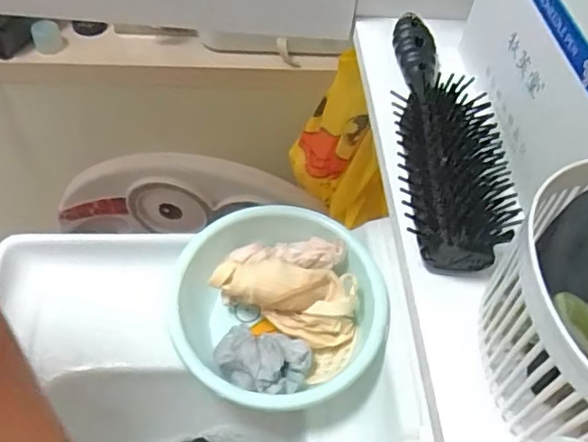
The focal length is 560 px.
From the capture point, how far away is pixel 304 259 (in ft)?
2.109

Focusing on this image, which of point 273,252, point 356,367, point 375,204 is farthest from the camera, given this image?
point 375,204

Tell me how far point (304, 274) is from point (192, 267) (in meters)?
0.135

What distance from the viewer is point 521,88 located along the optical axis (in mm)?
324

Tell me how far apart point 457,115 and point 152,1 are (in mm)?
245

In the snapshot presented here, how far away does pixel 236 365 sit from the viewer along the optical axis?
0.587 metres

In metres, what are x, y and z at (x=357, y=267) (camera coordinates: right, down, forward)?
(0.074, 0.053, 0.648)

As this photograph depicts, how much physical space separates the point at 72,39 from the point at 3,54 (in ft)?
0.332

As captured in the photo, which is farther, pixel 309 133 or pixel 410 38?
pixel 309 133

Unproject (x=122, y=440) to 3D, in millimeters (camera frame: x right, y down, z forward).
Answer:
(-199, 253, 660)

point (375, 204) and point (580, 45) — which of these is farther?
point (375, 204)

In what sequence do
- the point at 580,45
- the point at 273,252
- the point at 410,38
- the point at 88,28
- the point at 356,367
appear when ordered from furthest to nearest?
the point at 88,28 → the point at 273,252 → the point at 356,367 → the point at 410,38 → the point at 580,45

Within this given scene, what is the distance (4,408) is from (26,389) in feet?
0.060

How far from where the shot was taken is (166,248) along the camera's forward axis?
669 millimetres

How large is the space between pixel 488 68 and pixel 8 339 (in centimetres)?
38.5

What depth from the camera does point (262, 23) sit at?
17.00 inches

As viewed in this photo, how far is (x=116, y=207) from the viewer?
31.90 inches

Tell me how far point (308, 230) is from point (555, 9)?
16.01 inches

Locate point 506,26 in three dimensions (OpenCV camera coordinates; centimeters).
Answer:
(13.0, -11.9, 33.8)

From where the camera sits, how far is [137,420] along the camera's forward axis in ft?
2.183

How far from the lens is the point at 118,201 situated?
2.624ft

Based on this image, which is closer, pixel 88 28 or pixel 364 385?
pixel 364 385

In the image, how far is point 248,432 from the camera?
66.2cm
